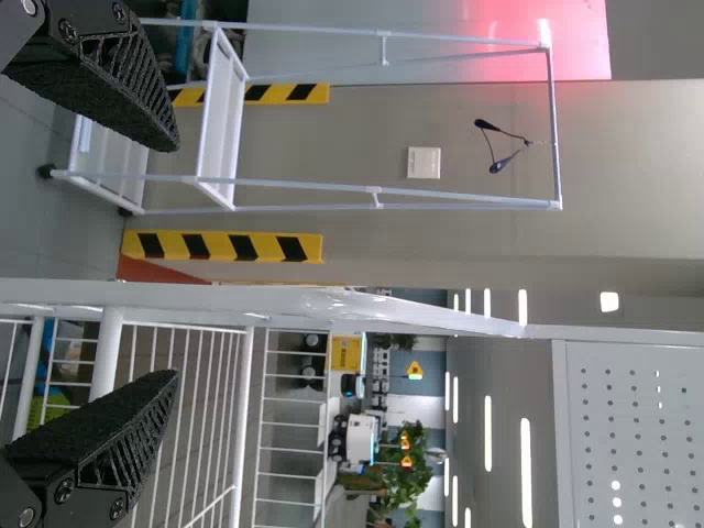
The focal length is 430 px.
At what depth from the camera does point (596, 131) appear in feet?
5.087

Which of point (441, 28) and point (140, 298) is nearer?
point (140, 298)

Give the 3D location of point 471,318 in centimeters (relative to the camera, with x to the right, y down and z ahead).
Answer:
(10.1, 4.9, 36.3)

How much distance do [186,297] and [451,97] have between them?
1.612m

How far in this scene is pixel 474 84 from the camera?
1653 mm

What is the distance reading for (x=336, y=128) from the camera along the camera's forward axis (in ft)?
5.522

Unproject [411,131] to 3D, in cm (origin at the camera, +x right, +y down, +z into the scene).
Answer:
(23.0, -48.8, 164.0)

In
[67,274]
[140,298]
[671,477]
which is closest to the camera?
[140,298]

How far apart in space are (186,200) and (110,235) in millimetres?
306

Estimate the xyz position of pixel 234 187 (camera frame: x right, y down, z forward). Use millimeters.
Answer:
(-451, -280, 1675)

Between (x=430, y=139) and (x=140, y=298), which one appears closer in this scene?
(x=140, y=298)

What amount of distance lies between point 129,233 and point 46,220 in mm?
366

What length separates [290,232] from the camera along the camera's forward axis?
1.615 m

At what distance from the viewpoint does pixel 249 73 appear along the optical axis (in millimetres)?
1804

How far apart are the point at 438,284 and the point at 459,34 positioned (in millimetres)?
1093

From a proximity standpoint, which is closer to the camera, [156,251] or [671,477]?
[671,477]

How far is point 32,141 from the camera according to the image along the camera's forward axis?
127.0 cm

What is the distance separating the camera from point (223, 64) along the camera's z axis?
149.0 cm

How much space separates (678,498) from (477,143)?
4.431ft

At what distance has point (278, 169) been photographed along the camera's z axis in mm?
1674

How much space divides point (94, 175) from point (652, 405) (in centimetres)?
153.1

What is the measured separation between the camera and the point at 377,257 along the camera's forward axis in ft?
5.118

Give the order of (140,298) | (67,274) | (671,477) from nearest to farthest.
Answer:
(140,298), (671,477), (67,274)
